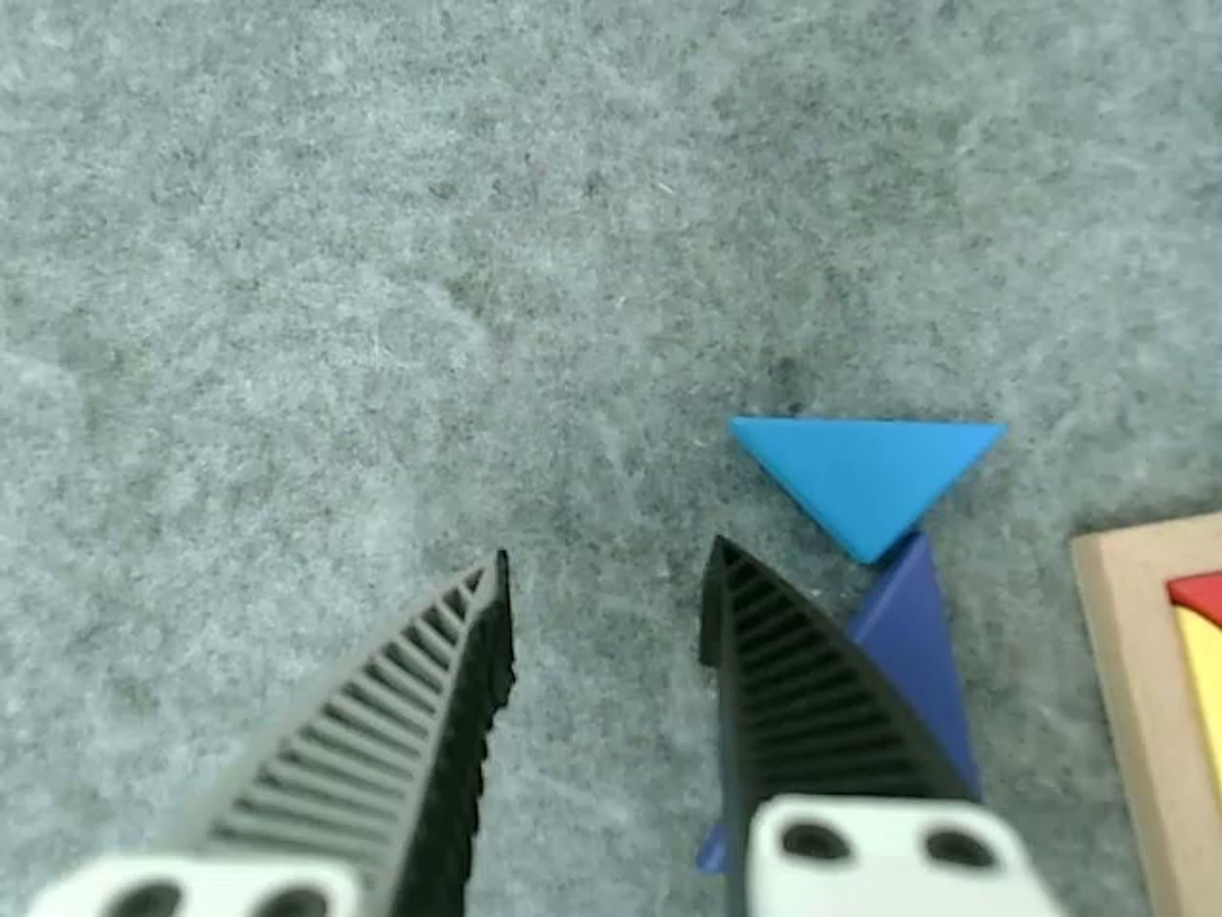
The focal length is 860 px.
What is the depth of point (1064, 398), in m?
0.160
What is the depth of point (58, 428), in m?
0.157
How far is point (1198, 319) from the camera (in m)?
0.162
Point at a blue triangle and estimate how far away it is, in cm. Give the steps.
Position in the image: (867, 478)
Edges: (863, 560), (867, 421)
Size in the image = sqrt((867 - 863)**2 + (560 - 421)**2) = 139 px
Physical size ~ 2.4 cm
Depth = focal length * physical size / size in the image = 860 * 2.4 / 139 = 14.8 cm
